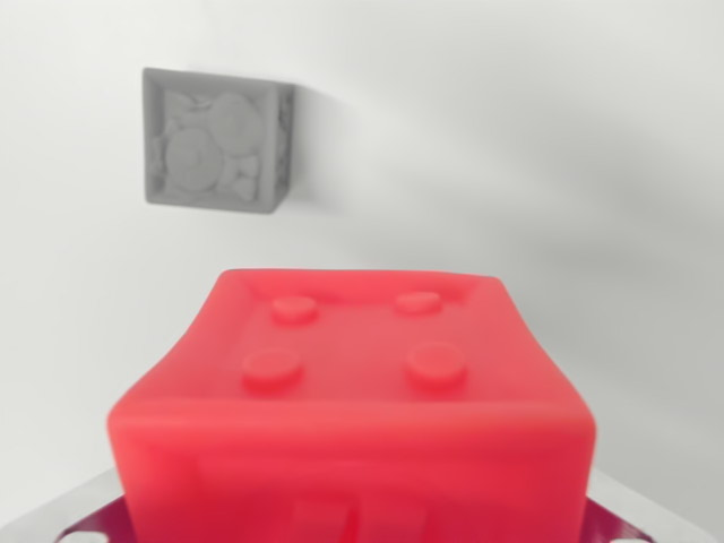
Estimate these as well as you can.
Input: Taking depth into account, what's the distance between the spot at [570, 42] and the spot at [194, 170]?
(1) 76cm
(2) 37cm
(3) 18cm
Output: (3) 18cm
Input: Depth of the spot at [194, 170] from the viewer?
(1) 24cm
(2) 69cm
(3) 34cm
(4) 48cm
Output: (1) 24cm
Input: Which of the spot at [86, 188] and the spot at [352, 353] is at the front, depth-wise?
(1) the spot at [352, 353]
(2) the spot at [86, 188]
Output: (1) the spot at [352, 353]
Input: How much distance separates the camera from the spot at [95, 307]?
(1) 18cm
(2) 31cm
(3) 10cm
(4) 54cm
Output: (2) 31cm
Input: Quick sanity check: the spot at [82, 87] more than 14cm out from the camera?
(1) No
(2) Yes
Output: (2) Yes
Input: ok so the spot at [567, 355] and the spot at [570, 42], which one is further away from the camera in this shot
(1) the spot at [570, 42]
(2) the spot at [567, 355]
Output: (2) the spot at [567, 355]
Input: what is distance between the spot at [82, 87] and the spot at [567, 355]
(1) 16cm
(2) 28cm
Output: (2) 28cm
